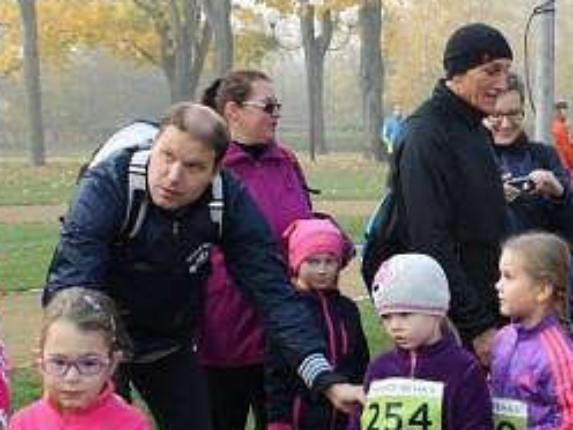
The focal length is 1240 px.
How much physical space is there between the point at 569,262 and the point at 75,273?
61.2 inches

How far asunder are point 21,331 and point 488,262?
648 cm

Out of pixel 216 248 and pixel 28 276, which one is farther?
pixel 28 276

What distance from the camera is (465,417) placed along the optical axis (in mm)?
3646

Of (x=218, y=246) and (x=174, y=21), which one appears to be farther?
(x=174, y=21)

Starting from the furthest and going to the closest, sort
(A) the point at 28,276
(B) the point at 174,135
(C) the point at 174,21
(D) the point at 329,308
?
(C) the point at 174,21 → (A) the point at 28,276 → (D) the point at 329,308 → (B) the point at 174,135

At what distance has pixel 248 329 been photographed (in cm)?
479

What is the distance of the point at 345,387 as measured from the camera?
3.81 m

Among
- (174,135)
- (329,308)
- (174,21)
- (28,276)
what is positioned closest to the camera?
(174,135)

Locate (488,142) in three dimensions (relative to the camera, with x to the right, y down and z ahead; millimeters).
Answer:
(729, -264, 4424)

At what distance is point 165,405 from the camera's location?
4.12 m

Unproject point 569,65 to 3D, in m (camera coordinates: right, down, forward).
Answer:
(12.01, -6.35, 51.78)

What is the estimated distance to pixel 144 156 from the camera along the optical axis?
3.84m

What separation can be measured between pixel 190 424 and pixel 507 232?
132 centimetres

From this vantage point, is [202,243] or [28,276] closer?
[202,243]

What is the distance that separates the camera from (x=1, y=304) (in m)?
11.6

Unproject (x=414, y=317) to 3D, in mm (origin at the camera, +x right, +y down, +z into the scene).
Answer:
(380, 305, 3640)

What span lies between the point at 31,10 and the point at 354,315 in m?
29.5

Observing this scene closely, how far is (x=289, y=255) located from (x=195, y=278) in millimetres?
778

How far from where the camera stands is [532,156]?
5.70 m

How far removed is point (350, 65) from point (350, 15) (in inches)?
661

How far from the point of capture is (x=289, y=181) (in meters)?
5.13

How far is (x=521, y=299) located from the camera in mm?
3827
